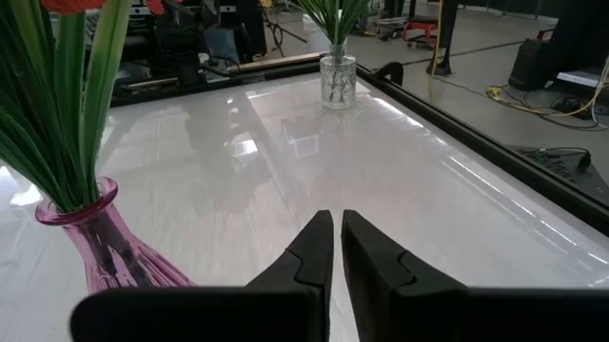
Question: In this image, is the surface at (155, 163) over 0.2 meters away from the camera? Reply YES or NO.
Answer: YES

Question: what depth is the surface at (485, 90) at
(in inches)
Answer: 109.1 inches

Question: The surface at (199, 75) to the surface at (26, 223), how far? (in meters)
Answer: 0.434 meters

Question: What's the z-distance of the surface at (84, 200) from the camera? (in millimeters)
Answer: 118 millimeters

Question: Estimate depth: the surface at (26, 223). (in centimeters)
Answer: 36.0 centimeters

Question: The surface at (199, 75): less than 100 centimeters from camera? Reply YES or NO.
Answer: YES

